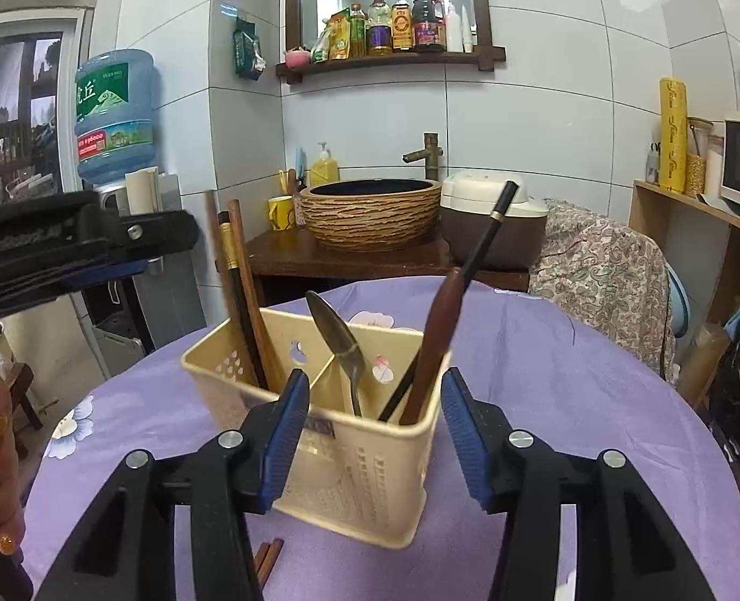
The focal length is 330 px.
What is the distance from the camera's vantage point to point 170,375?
15.08 inches

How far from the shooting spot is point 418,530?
0.686ft

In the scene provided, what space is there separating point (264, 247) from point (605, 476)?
934 mm

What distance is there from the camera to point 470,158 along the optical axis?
0.987 m

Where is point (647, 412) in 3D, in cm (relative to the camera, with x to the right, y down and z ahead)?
(31.2, 13.0, 25.9)

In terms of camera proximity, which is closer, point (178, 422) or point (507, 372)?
point (178, 422)

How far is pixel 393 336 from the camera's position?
18.9cm

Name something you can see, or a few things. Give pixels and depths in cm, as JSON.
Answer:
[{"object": "dark-handled wooden spoon", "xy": [439, 332], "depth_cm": 15.8}, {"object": "thin black stick", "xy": [493, 230], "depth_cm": 16.1}]

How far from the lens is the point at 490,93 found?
0.867 meters

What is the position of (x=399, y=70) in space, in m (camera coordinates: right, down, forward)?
(0.095, -0.761, 0.902)

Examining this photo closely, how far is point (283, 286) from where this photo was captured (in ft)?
3.179

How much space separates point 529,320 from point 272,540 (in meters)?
0.427

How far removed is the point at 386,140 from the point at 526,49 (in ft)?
1.958

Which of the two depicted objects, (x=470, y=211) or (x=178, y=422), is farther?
(x=470, y=211)

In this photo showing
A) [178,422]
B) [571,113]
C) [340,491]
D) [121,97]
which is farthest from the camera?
[571,113]

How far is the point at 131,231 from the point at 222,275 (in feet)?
0.348

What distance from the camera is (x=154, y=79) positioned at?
691 mm

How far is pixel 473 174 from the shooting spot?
0.667 metres
